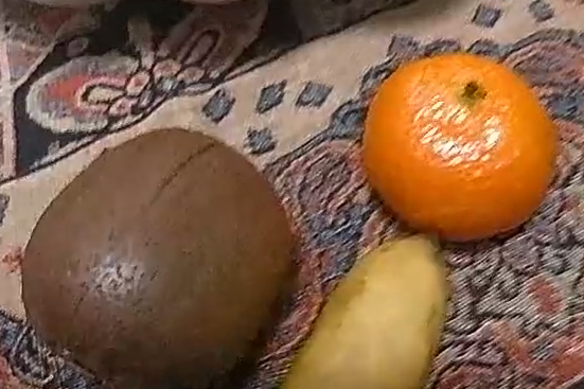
> A tray lid slides in from the camera's right side. Which is hidden last: the brown rough-skinned round fruit near (157, 271) or the mandarin near (459, 144)?
(a) the mandarin
(b) the brown rough-skinned round fruit
b
> From the camera's view, which side of the mandarin near (459, 144) faces away from the brown rough-skinned round fruit near (157, 271), left or right, so a sideways reach there won't hit the brown rough-skinned round fruit near (157, 271)?
(a) right
(b) left
a
